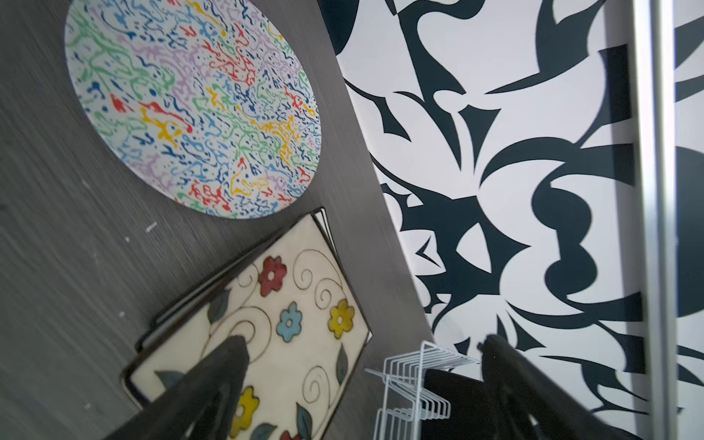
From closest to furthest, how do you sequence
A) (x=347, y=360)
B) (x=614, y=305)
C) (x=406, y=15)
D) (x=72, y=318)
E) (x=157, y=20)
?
(x=72, y=318) → (x=157, y=20) → (x=347, y=360) → (x=406, y=15) → (x=614, y=305)

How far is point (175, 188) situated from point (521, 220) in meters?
0.53

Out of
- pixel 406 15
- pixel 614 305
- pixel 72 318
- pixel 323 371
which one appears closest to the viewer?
pixel 72 318

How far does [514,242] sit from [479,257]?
0.253 feet

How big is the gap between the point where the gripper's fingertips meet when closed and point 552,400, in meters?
0.06

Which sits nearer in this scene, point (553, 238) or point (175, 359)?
point (175, 359)

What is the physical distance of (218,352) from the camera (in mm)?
80

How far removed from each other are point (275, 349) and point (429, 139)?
0.41 metres

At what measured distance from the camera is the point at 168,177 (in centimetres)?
22.3

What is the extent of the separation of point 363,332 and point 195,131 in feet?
1.06

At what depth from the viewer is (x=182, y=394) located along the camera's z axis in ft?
0.21

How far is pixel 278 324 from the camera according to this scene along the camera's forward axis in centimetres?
26.4

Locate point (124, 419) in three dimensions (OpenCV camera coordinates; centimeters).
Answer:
(-18.3, 15.1, 19.0)

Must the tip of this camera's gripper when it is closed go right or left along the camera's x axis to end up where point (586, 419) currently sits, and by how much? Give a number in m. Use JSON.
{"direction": "right", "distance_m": 0.054}

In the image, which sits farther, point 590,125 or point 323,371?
point 590,125

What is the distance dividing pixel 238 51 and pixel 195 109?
0.10 m

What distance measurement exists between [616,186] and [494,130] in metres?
0.19

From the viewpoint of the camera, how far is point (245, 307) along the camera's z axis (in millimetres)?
236

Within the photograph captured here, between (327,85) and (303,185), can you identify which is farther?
(327,85)

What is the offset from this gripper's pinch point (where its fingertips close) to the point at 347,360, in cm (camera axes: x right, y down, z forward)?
(-1.7, 14.1, 24.3)

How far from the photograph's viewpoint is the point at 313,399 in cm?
28.7

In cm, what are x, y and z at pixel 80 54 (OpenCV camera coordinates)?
(-21.3, -11.0, 18.6)

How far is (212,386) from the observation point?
0.08 metres

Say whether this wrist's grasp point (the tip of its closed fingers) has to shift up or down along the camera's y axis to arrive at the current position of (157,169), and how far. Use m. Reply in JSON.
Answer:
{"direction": "up", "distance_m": 0.084}

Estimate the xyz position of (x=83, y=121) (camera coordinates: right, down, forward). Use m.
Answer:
(-0.216, -0.065, 0.192)

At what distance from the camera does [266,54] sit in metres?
0.32

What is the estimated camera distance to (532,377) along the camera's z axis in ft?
0.23
